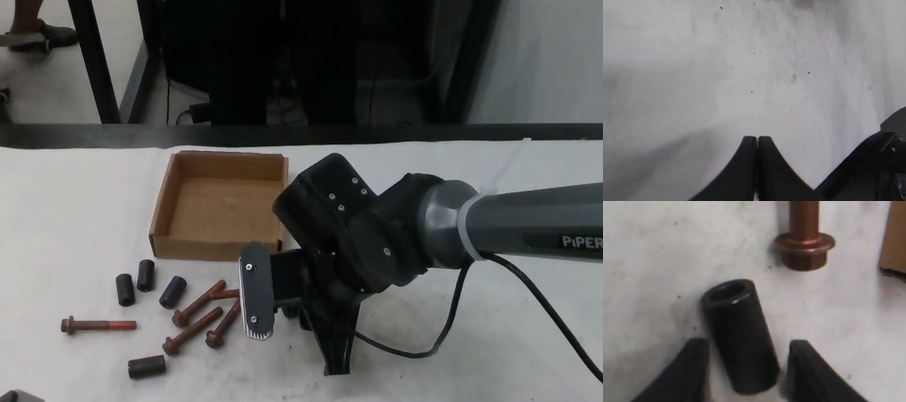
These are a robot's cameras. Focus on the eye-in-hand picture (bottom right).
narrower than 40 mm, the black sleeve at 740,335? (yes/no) yes
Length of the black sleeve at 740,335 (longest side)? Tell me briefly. It's about 38 mm long.
